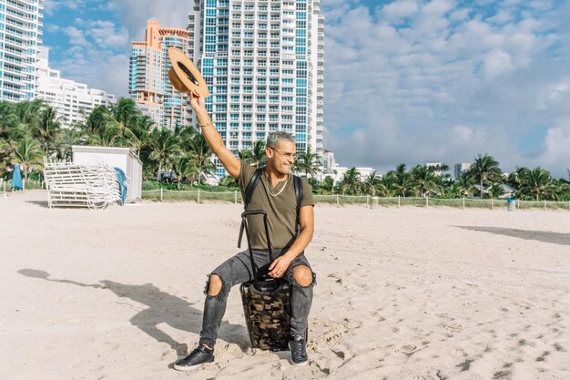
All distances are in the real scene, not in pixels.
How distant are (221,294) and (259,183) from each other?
89 centimetres

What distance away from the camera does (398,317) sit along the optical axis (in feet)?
14.4

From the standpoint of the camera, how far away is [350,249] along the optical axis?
9.96 m

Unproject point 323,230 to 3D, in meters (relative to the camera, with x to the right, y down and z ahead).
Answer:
(1.27, 1.32, 14.31)

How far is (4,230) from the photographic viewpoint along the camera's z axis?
10.9 m

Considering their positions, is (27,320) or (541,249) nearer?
(27,320)

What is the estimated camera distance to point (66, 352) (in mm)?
3420

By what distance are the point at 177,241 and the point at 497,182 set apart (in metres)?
64.9

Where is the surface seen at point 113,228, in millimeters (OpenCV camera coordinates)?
(-4821, 1074, 12227)

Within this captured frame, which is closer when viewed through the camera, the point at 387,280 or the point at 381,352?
the point at 381,352

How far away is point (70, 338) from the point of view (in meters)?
3.72

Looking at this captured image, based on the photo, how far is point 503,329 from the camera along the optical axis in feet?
12.8

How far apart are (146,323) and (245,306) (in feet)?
4.60

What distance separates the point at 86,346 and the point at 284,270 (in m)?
1.80

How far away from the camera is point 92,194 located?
17.9 m

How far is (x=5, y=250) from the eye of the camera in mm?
8242

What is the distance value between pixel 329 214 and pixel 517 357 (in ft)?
65.1

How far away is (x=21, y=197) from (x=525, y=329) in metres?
28.3

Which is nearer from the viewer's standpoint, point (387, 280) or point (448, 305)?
point (448, 305)

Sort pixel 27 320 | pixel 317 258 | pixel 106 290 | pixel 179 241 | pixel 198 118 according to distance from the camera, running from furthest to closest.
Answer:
pixel 179 241, pixel 317 258, pixel 106 290, pixel 27 320, pixel 198 118

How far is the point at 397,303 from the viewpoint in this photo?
4988 millimetres

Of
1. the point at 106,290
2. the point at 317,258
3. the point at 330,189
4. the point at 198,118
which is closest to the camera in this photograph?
the point at 198,118

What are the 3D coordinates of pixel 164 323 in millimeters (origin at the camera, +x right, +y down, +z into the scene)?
(-1171, 1291, 4227)
